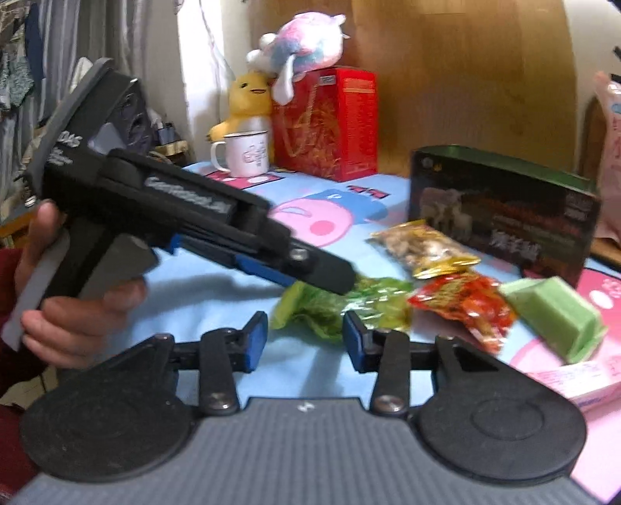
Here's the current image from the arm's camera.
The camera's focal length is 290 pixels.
Q1. Tell me which of the surface at (x=262, y=375) and the surface at (x=345, y=65) is more distant from the lens.
A1. surface at (x=345, y=65)

Q2. Looking at this photo, what's the depth of the surface at (x=507, y=131)? Answer in metres. A rough figure will do. Digits only.
A2. 0.34

Q3. Between the surface at (x=391, y=84) and the surface at (x=216, y=218), which is nearer the lens?
A3. surface at (x=216, y=218)

Q4. distance the surface at (x=507, y=131) and the surface at (x=345, y=65)
Answer in metres. A rough figure will do. Digits only.
A4. 0.34

Q5. Does the surface at (x=492, y=92) lie farther from the camera than the surface at (x=126, y=105)? (yes/no)
A5. Yes.

Q6. How far does the surface at (x=492, y=92) sit from the surface at (x=126, y=105)? Answer in metres. A rough figure will do. Digits only.
A6. 0.47

Q7. Estimate, in the real 3D scene, the distance from the surface at (x=216, y=218) to the surface at (x=391, y=84). Answer in metres. A rough figure will do. Digits only.
A7. 0.49

